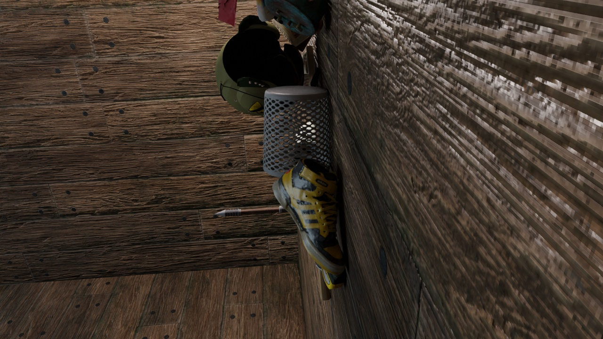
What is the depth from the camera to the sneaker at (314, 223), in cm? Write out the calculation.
Opposite edges: (286, 172), (344, 270)
True size across the view ~ 22.8 cm
Size in the image = sqrt((344 - 286)**2 + (270 - 172)**2) = 114 px
Focal length ~ 430 px
Depth = focal length * true size / size in the image = 430 * 22.8 / 114 = 86.0 cm
